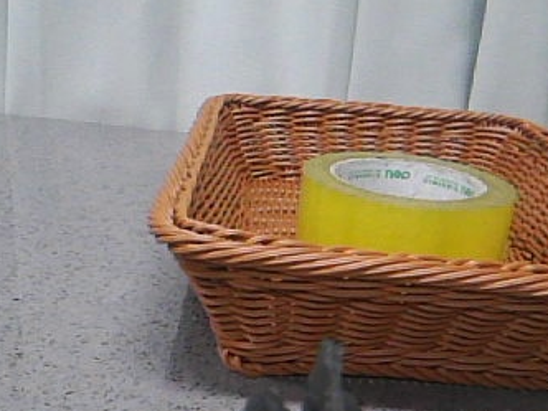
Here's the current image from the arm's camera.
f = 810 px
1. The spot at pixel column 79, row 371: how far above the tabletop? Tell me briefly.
Its height is 0.00 metres.
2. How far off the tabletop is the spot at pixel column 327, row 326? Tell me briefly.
It's 0.03 metres up.
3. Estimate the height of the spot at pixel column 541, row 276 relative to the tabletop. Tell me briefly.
Its height is 0.07 metres.
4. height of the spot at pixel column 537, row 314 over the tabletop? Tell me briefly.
It's 0.05 metres up.
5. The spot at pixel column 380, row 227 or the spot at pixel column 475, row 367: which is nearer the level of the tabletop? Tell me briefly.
The spot at pixel column 475, row 367 is lower.
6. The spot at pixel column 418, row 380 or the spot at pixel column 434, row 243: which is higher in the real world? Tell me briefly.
It's the spot at pixel column 434, row 243.
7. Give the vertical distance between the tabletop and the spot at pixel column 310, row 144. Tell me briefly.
Its height is 0.04 metres.
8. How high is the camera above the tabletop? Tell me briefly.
It's 0.17 metres up.
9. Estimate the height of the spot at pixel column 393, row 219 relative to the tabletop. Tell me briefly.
Its height is 0.06 metres.
